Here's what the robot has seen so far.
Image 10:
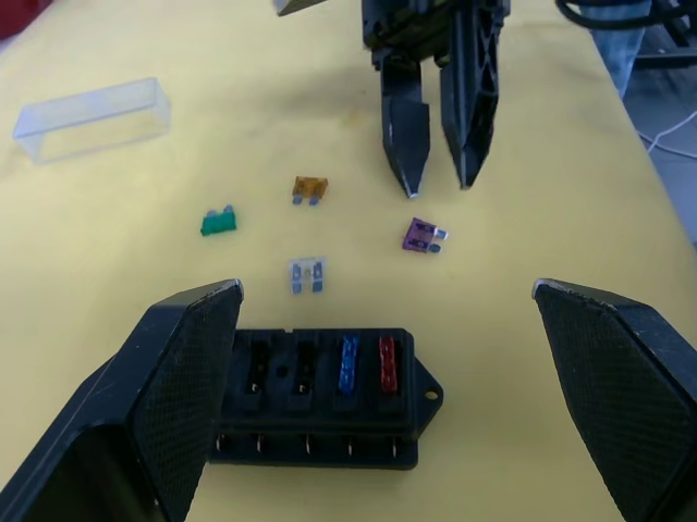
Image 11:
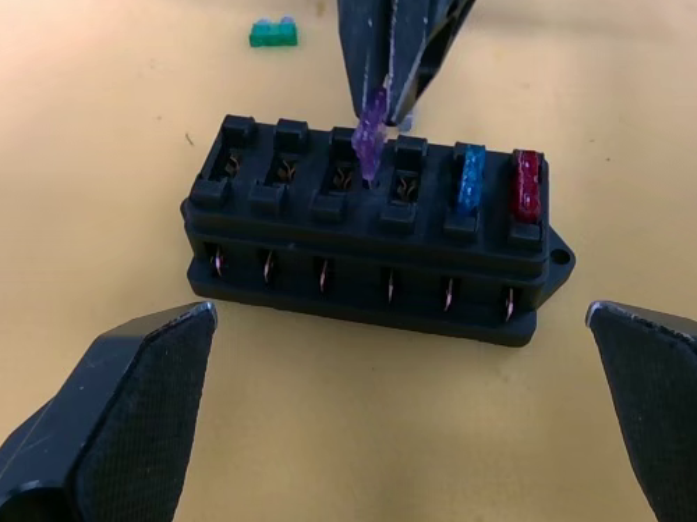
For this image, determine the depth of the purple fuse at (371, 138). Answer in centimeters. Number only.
12.8

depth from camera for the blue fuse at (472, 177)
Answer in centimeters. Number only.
13.2

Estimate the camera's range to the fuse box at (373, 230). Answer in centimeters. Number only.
13.1

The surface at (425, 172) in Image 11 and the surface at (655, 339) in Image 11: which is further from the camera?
surface at (425, 172) in Image 11

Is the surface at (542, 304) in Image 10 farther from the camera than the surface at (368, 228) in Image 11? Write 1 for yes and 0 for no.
0

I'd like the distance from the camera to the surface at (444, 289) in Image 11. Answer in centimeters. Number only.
13.7

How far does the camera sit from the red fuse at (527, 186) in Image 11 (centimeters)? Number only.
13.0

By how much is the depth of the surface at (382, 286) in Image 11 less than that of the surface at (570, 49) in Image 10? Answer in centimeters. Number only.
16.2

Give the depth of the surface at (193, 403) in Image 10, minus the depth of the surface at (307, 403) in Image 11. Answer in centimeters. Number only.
-6.3

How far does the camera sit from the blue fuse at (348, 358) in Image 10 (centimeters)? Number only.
14.6

